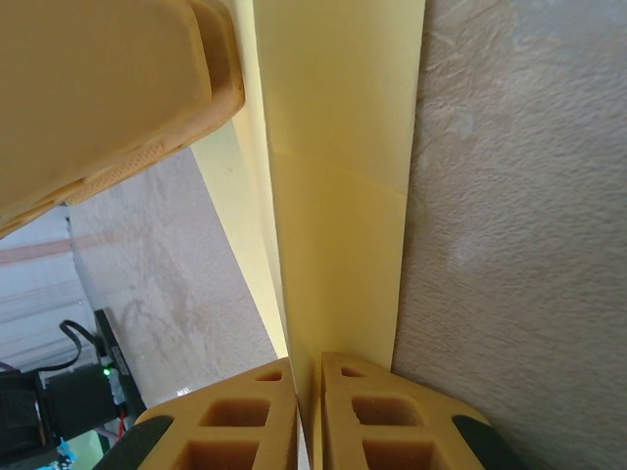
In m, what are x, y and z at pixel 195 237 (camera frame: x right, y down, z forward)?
(-0.047, 0.002, 0.158)

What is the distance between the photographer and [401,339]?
0.253 feet

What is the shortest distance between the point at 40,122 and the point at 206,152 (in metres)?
0.080

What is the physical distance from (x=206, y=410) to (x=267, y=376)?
0.015 meters

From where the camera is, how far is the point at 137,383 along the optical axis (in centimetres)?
37.6

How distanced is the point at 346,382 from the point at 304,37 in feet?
0.203

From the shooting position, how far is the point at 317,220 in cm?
7.2

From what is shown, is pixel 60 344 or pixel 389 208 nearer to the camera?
pixel 389 208

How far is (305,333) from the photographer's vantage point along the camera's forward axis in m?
0.078

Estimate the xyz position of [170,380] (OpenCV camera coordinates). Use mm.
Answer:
(-93, 98, 254)

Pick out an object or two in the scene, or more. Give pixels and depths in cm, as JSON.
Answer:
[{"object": "paper", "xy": [338, 196], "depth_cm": 7.0}]

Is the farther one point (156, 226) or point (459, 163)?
point (156, 226)

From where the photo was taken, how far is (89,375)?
0.395 metres

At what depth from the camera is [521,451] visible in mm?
61

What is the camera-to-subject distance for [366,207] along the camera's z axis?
0.069 m

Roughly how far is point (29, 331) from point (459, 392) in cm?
79.8

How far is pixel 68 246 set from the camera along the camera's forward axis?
2.071ft

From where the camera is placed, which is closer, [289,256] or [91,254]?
[289,256]
